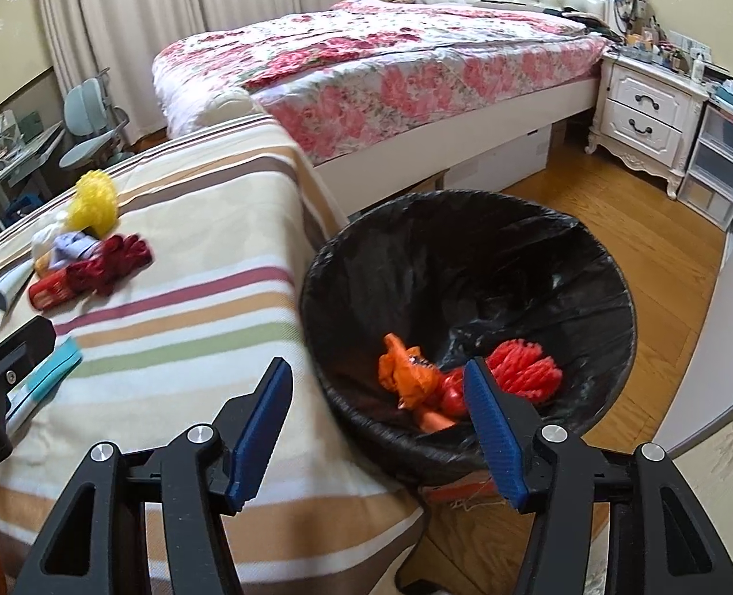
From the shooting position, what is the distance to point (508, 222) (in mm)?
341

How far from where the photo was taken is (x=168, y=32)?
1.78 m

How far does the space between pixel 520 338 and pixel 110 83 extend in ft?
9.85

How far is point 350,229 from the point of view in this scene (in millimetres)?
328

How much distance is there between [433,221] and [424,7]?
6.066 feet

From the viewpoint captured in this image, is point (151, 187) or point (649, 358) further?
point (649, 358)

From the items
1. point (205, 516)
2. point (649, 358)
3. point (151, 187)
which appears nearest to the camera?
point (205, 516)

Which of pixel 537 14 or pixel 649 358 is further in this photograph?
pixel 537 14

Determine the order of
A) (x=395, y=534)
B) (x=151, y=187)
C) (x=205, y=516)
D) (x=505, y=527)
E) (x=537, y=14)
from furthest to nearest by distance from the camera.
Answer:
(x=537, y=14) → (x=505, y=527) → (x=151, y=187) → (x=395, y=534) → (x=205, y=516)

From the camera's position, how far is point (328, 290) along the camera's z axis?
11.94 inches

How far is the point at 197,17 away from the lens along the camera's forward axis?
5.984ft

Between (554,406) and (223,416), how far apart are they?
0.22 m

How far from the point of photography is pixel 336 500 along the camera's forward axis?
12.8cm

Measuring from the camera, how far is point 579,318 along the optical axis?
0.872 feet

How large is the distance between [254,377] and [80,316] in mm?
155

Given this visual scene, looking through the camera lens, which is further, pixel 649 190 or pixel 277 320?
pixel 649 190

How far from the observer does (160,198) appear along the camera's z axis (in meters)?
0.28

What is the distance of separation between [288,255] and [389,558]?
19.6 cm

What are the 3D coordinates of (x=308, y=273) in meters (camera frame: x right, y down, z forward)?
(-0.048, -0.020, 0.293)

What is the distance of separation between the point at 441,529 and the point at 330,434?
61.0cm

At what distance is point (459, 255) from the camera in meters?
0.38

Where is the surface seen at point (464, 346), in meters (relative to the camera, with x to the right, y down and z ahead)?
(0.107, 0.055, 0.377)

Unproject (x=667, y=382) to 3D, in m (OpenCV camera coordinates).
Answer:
(0.793, 0.243, 0.674)
